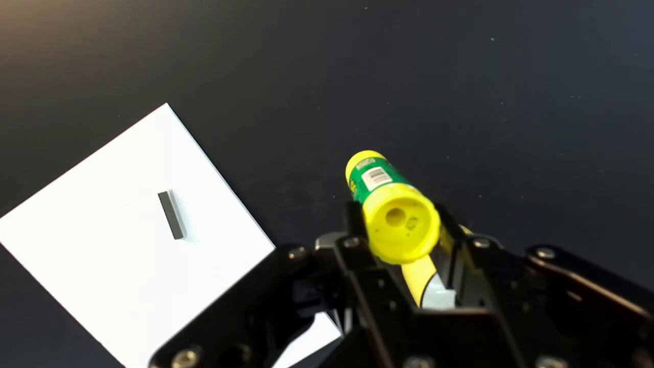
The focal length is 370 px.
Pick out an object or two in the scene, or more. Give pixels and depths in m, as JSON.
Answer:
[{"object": "mug", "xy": [417, 272], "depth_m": 0.341}, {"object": "glue stick", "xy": [378, 176], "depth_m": 0.182}, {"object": "white board", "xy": [128, 255], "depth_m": 0.378}]

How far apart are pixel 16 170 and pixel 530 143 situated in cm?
49.6

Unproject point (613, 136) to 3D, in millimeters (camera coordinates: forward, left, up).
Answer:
(382, -290, 50)

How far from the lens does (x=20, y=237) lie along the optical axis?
1.202ft

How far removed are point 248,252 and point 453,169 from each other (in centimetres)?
22.6

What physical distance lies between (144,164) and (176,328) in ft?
0.591

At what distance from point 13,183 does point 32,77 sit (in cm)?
10.3

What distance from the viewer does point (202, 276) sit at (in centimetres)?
38.8

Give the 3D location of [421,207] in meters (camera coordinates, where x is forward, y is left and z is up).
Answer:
(0.159, -0.039, -0.009)

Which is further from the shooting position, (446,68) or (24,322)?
(24,322)

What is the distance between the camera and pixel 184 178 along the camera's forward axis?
361 millimetres

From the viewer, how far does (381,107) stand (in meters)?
0.358

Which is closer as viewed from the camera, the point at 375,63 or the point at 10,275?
the point at 375,63

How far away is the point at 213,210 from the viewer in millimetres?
371

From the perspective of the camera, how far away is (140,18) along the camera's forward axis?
0.323 metres

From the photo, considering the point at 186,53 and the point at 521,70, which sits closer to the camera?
the point at 186,53

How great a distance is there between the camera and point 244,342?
85 millimetres

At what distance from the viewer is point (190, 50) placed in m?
0.332
